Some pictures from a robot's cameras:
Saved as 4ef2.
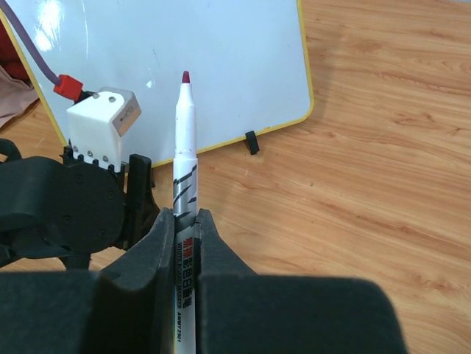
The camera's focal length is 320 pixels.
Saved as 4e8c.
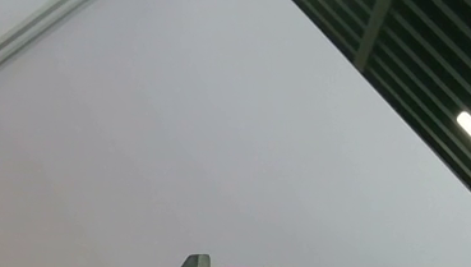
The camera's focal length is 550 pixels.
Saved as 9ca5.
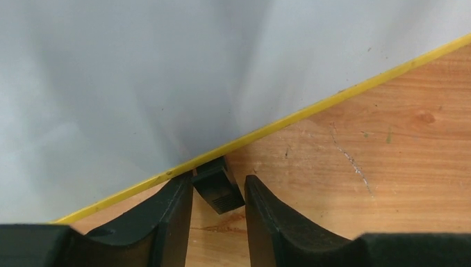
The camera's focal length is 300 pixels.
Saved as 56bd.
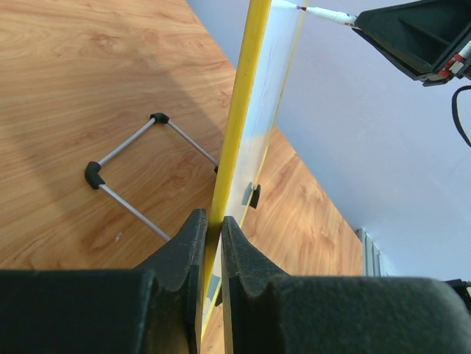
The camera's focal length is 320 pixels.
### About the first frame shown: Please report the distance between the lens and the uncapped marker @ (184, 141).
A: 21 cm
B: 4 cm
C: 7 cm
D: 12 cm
D

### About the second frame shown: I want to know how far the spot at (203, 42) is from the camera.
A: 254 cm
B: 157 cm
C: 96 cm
C

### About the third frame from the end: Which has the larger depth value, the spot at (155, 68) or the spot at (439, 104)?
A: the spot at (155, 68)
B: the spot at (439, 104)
B

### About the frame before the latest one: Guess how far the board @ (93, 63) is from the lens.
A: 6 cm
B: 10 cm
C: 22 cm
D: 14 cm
D

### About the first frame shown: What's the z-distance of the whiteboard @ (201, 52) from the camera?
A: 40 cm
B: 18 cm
A

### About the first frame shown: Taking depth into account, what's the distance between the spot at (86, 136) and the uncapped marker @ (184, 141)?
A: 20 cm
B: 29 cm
A

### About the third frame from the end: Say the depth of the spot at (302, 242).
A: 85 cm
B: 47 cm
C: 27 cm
A

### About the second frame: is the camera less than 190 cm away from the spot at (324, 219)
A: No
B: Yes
B

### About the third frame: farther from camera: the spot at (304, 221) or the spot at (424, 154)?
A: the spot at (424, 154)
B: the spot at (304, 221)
A

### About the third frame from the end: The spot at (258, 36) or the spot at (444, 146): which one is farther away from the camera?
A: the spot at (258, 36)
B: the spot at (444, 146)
B

